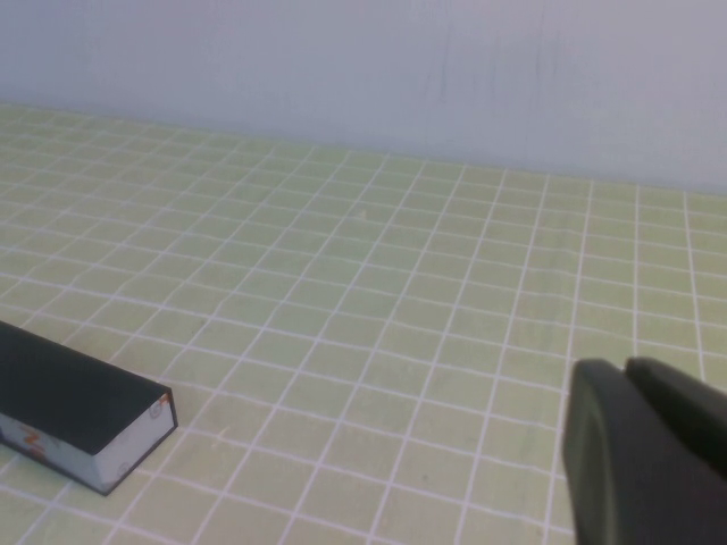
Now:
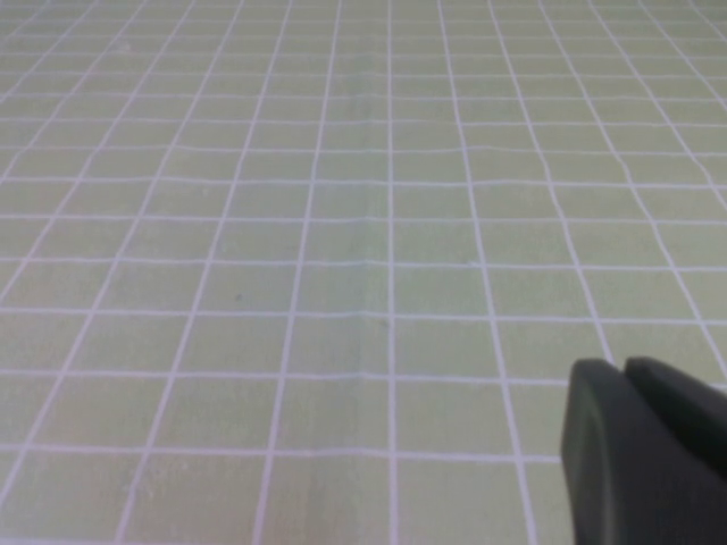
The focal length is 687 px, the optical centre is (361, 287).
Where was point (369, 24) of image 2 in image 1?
[567, 217]
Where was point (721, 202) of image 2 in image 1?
out of view
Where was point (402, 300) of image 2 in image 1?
[557, 512]
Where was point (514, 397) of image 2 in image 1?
out of view
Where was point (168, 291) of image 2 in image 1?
[374, 459]
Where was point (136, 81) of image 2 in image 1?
[367, 249]
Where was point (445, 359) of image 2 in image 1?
out of view
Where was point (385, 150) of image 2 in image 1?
[563, 356]
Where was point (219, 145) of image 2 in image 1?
[425, 326]
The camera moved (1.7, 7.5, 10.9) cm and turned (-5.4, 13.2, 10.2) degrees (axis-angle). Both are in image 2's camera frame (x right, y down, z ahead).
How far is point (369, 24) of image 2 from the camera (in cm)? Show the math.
Match in image 1: (567, 217)
Lens distortion: small
Without the rotation = (567, 217) rotated by (5.4, -13.2, -10.2) degrees = (385, 134)
Shift in y = 134 - 24 = 110 px
Pixels from centre = 134 - 287 = -153 px
Depth = (focal length * move down - pixels from centre * move ahead) / shift = (687 * 7.5 - (-153) * 10.9) / 110 = (5152.5 - (-1667.7)) / 110 = 6820.2 / 110 = 62.0 cm
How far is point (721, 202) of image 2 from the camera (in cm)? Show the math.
Match in image 1: out of view, so can't triangulate
Depth by eye ~ 40.2 cm
